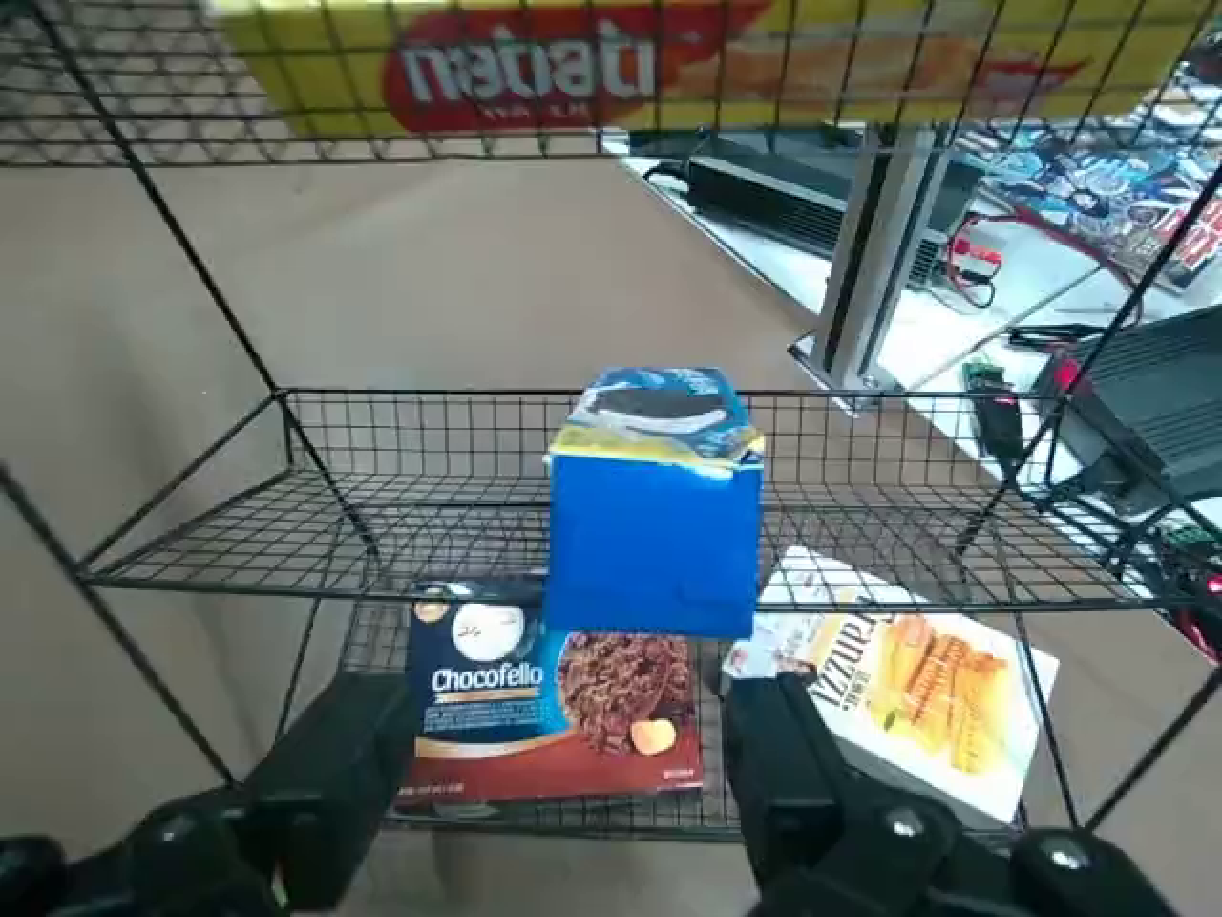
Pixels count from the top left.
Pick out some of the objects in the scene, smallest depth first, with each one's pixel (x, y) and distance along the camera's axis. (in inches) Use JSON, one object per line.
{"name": "yellow wafer package", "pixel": [331, 67], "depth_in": 6.0}
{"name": "blue box", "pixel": [655, 480], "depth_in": 7.8}
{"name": "Chocofello cereal box", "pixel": [510, 705], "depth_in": 15.1}
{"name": "white food box", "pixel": [946, 705], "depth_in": 15.2}
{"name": "black electronic device", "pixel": [1148, 411], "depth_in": 19.4}
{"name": "black wire shelf rack", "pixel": [386, 495], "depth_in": 21.1}
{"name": "black power supply", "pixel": [997, 426], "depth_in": 21.6}
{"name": "black electronic device", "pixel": [789, 188], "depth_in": 25.8}

